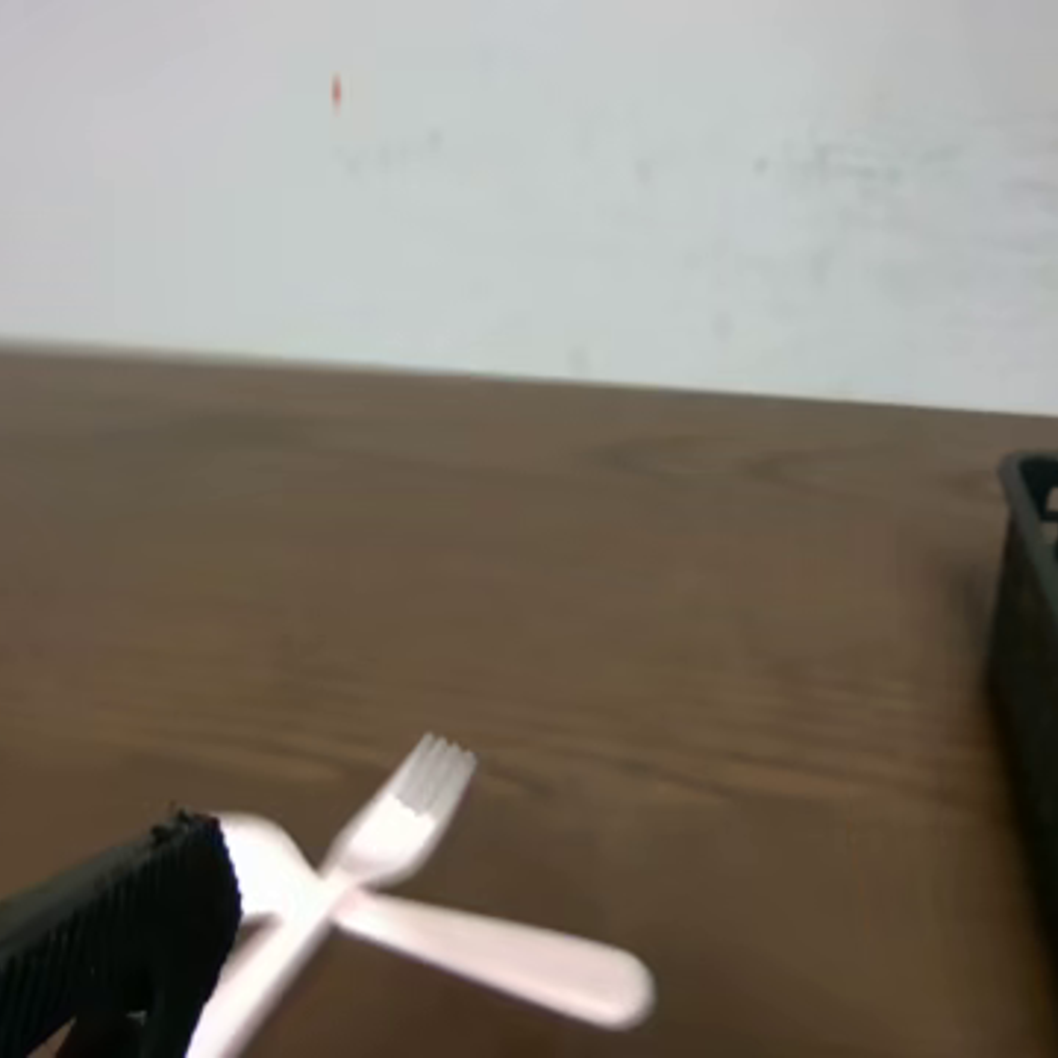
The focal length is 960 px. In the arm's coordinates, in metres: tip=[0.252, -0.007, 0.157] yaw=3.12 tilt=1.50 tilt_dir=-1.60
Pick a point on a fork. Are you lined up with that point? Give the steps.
Fork: pixel (380, 850)
Spot straight below the gripper: below the picture
Gap right in the picture: about -0.076 m
Gap up in the picture: about 0.140 m
Picture right, in the arm's axes = (cos(yaw), sin(yaw)) = (cos(3.12), sin(3.12)) = (-1.000, 0.022)
Picture up, in the arm's axes = (-sin(yaw), cos(yaw)) = (-0.022, -1.000)
Move = gap right * picture right + gap up * picture up = -0.076 * (-1.000, 0.022) + 0.140 * (-0.022, -1.000) = (0.073, -0.142) m
Target = tip + move = (0.252, -0.007) + (0.073, -0.142) = (0.325, -0.149) m
Distance to move = sqrt(0.073^2 + (-0.142)^2) = 0.160 m
Lined up (within 0.02 m)? 0.160 >= 0.02, so no
